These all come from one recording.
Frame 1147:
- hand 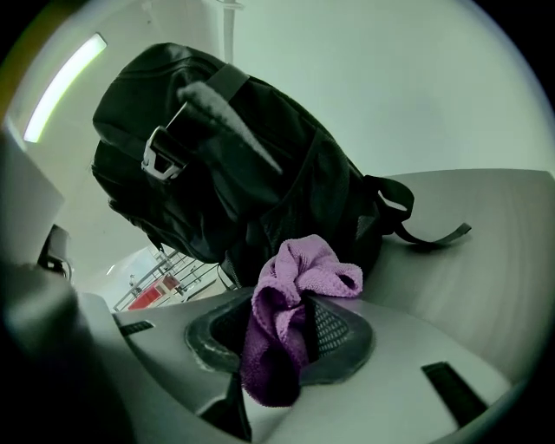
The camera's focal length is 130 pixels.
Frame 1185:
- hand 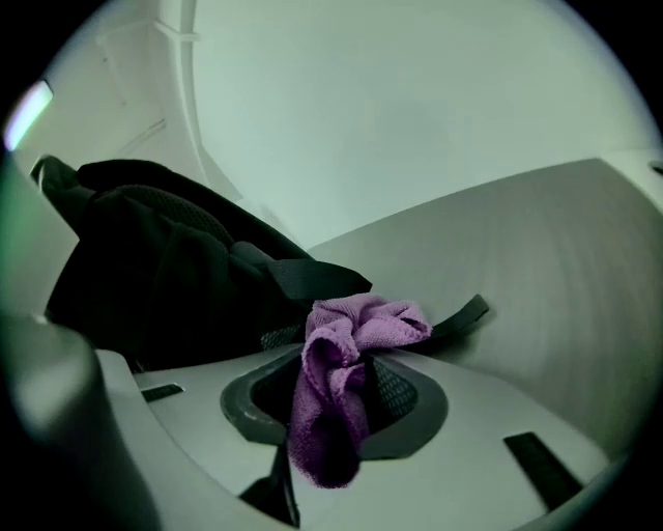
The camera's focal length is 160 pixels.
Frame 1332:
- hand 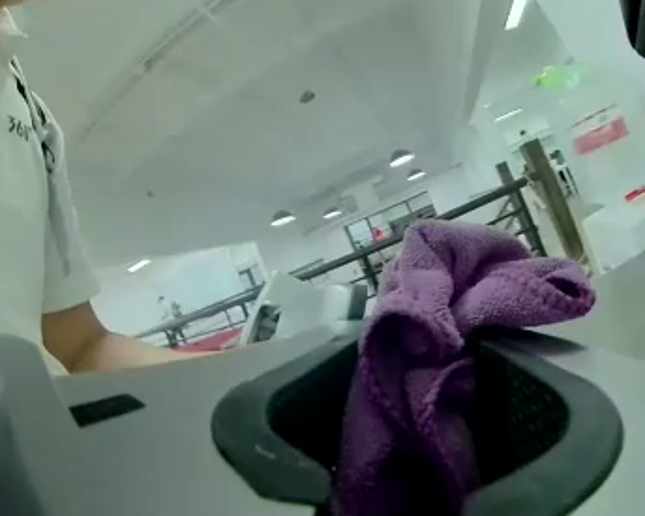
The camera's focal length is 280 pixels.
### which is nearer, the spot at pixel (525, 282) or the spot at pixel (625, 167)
The spot at pixel (525, 282).

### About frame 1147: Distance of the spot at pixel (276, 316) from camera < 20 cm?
Yes.

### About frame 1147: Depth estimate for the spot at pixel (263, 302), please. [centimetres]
~8.4 cm.

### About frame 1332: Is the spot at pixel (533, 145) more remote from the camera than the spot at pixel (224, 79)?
No.

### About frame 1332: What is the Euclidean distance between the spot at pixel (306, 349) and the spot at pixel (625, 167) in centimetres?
~92.2 cm.

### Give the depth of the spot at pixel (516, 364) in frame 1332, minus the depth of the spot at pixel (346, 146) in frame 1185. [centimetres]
-29.3 cm.

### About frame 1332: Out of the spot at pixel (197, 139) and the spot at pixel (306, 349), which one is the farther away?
The spot at pixel (197, 139).

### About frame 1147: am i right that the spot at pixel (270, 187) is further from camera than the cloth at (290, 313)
Yes.

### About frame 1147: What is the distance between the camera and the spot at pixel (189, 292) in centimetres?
~289.0 cm.

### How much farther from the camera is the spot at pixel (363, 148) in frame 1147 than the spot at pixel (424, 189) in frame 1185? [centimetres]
13.8 cm.

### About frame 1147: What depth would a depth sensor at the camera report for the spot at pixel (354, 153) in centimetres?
~51.3 cm.

